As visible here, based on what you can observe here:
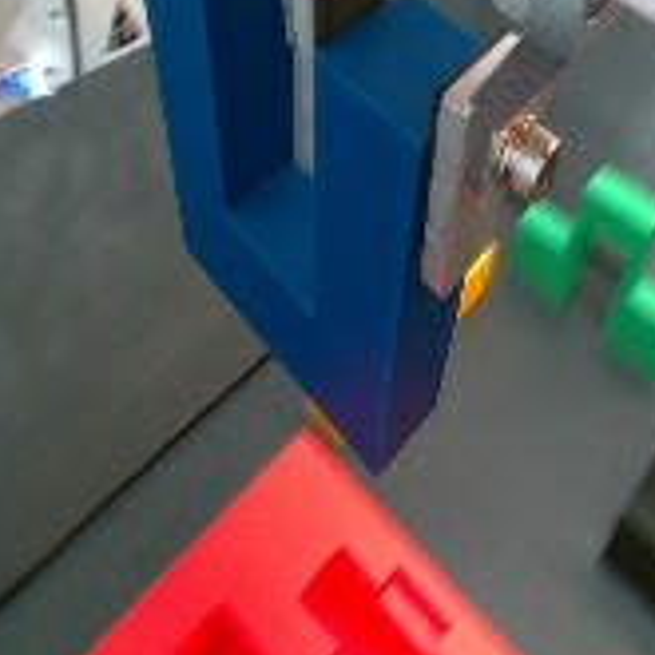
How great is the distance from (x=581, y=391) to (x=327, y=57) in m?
0.457

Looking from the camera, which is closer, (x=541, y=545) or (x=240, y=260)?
(x=240, y=260)

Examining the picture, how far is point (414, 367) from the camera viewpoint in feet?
0.553

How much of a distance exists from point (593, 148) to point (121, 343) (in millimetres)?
475

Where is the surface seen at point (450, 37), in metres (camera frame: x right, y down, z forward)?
(0.027, -0.047, 0.134)

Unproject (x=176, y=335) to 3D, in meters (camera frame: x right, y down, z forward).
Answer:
(-0.114, 0.005, 0.478)

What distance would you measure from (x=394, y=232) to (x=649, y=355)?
0.475m

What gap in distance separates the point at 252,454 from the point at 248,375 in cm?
6.0

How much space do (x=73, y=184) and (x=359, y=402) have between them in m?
0.332

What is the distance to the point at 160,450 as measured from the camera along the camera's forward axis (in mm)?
472

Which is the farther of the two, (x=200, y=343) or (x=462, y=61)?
(x=200, y=343)

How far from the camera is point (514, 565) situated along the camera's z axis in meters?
0.434

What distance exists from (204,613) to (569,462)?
0.293 metres

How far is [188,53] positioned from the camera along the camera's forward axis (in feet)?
0.562

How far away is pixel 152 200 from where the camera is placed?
1.539ft

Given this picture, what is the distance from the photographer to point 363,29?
135mm

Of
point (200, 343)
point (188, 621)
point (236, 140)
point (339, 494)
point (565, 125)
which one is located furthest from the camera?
point (565, 125)

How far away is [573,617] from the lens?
1.360 feet

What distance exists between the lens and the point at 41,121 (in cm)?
42.6

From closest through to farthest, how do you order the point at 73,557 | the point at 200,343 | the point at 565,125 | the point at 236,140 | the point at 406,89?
the point at 406,89 → the point at 236,140 → the point at 73,557 → the point at 200,343 → the point at 565,125

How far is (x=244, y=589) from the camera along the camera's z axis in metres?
0.362

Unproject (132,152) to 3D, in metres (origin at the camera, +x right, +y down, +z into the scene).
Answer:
(-0.142, -0.096, 0.461)

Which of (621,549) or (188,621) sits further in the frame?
(621,549)
